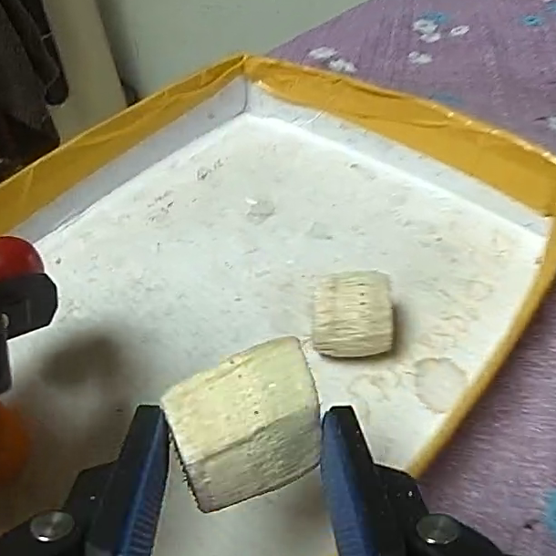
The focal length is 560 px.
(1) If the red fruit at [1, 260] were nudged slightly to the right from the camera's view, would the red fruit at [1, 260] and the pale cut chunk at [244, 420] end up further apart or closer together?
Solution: closer together
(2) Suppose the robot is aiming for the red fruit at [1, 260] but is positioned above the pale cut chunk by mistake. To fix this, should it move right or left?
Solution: left
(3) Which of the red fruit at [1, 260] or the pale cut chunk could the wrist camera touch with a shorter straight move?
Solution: the pale cut chunk
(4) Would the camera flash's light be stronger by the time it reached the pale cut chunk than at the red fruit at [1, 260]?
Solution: yes
